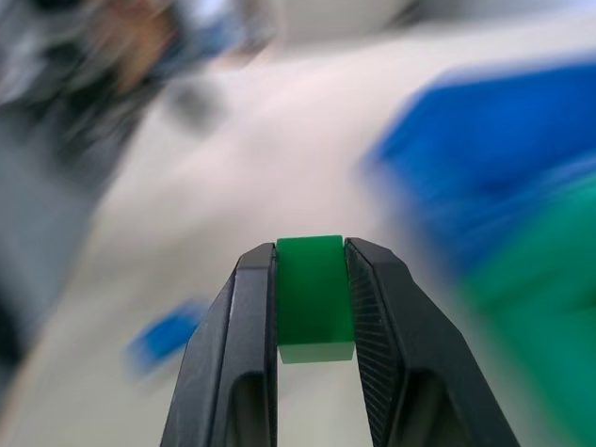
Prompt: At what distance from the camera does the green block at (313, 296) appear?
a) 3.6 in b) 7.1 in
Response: a

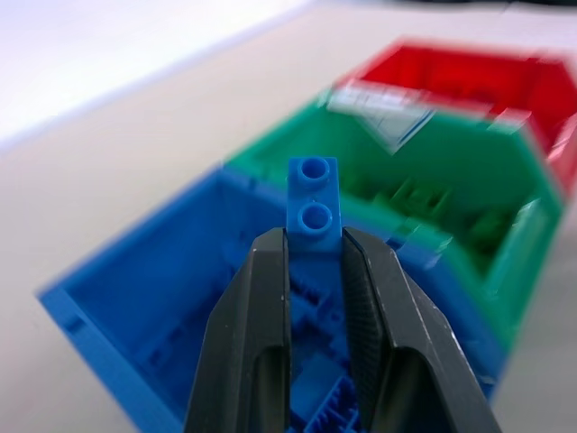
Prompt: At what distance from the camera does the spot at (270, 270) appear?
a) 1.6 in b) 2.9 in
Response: b

